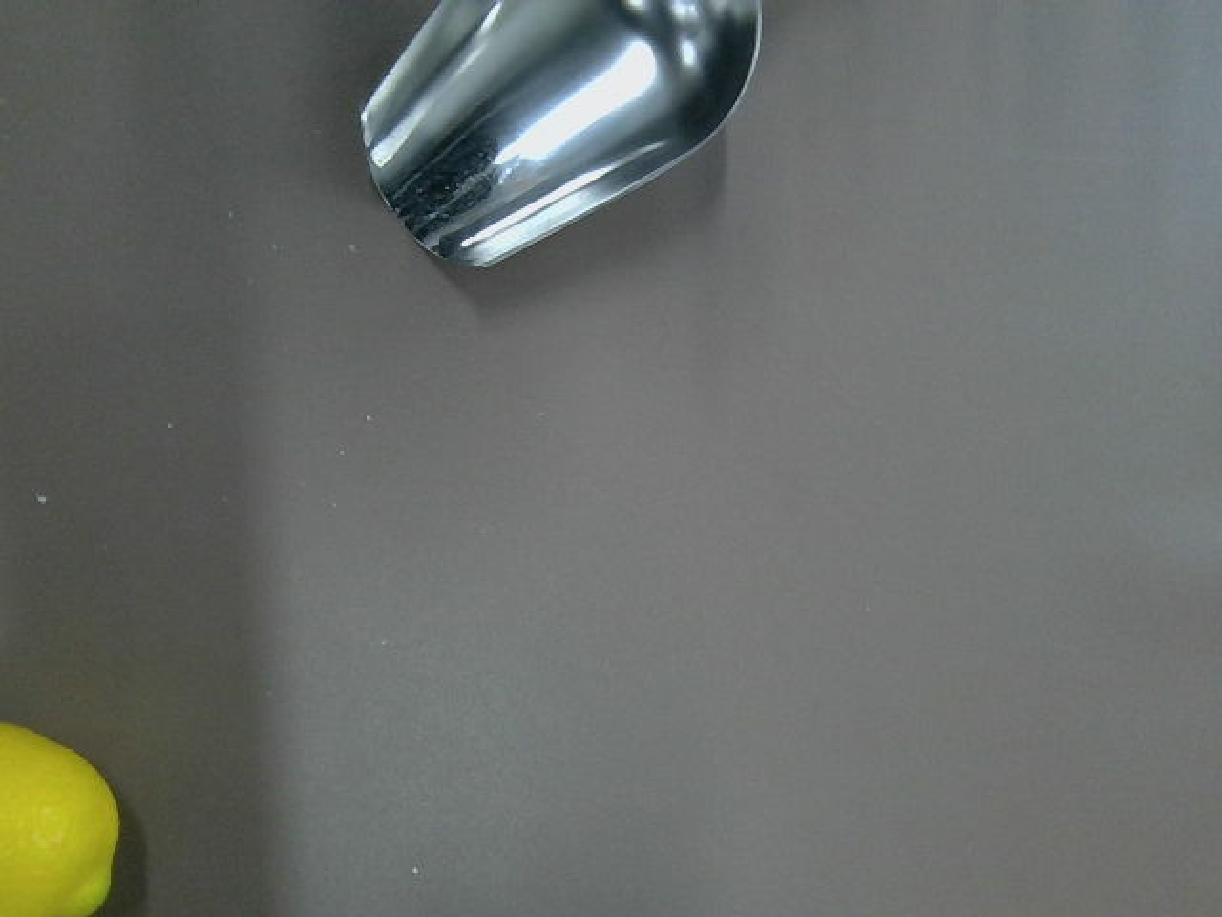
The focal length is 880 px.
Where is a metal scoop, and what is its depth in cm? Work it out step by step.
Location: (554, 115)
Edges: (361, 133), (713, 133)
Span in the image = 713 − 361 = 352 px
Physical span ≈ 12.4 cm
Depth = focal length × physical span / span in the image = 880 × 12.4 / 352 = 31.0 cm
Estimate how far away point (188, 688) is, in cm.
33.3
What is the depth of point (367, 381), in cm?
33.3
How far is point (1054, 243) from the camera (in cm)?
37.3
